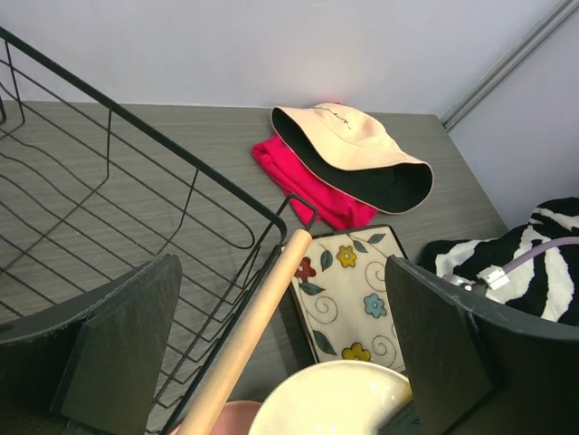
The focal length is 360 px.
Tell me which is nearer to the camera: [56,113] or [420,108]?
[56,113]

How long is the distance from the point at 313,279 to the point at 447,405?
1.289 ft

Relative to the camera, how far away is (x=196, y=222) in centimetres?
51.0

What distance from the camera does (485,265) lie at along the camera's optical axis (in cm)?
57.7

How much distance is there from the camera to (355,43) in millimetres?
619

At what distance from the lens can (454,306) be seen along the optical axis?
89 mm

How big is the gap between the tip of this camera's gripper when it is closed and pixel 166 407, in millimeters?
319

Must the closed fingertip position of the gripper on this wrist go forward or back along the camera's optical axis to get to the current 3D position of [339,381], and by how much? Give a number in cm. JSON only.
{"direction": "forward", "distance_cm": 20.3}

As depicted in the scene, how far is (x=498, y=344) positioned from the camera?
0.231 ft

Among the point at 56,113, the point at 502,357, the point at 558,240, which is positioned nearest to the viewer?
the point at 502,357

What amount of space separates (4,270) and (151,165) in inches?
8.84

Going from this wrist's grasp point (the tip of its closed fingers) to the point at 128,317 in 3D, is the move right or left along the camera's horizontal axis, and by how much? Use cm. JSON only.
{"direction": "left", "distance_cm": 4.2}

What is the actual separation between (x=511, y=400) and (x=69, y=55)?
0.588 metres

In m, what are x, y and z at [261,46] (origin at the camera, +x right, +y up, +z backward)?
(-0.047, 0.273, -0.560)

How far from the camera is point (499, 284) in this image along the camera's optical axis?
32.3 cm

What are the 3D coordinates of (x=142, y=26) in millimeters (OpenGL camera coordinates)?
(-198, 257, -470)

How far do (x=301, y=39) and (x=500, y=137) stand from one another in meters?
0.552

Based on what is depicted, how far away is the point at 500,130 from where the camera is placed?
0.829 metres

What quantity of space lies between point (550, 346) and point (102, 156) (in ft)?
1.662

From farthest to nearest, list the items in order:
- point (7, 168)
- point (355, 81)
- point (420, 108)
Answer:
1. point (420, 108)
2. point (355, 81)
3. point (7, 168)

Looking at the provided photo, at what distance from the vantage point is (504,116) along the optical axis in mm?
817

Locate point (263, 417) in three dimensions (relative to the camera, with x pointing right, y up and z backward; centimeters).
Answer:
(-2.5, -18.4, -32.9)

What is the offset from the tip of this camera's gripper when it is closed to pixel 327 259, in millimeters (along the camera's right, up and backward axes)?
(55, -39, -358)

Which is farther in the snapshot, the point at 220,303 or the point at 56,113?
the point at 56,113

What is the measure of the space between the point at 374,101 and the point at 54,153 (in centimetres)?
61.5

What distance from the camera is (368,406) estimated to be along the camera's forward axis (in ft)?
1.149

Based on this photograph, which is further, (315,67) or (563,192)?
(563,192)
